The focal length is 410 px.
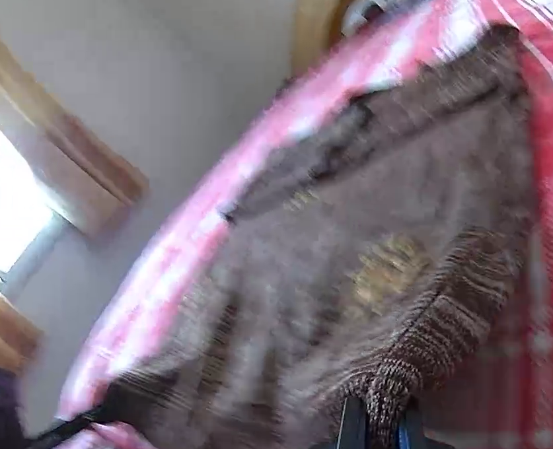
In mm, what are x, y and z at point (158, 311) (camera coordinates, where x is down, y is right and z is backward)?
(116, -172, -555)

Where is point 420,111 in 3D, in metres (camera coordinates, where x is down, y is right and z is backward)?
(-0.115, 0.133, -0.369)

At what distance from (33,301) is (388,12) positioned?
1.78 m

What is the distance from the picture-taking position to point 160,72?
2.18 m

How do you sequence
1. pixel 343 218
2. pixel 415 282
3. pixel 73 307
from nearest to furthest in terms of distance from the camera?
pixel 415 282 < pixel 343 218 < pixel 73 307

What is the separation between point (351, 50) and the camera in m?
1.42

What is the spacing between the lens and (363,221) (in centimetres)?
27.7

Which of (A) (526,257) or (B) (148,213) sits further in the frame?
(B) (148,213)

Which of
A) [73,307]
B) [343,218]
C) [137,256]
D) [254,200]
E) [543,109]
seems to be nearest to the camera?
[543,109]

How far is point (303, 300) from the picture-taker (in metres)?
0.26

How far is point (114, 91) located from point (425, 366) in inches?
86.28

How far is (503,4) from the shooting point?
0.60m

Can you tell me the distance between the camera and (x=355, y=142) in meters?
0.43

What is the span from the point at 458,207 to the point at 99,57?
7.409ft

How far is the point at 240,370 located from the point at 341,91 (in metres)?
0.70

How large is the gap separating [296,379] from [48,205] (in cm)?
177.2

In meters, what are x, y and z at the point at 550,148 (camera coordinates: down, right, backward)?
(-0.049, 0.145, -0.184)

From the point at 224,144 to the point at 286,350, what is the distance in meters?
2.16

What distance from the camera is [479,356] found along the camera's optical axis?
14.2 centimetres

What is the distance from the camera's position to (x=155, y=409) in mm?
331

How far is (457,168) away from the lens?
9.11 inches

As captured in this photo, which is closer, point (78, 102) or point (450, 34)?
point (450, 34)

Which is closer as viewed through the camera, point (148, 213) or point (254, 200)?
point (254, 200)
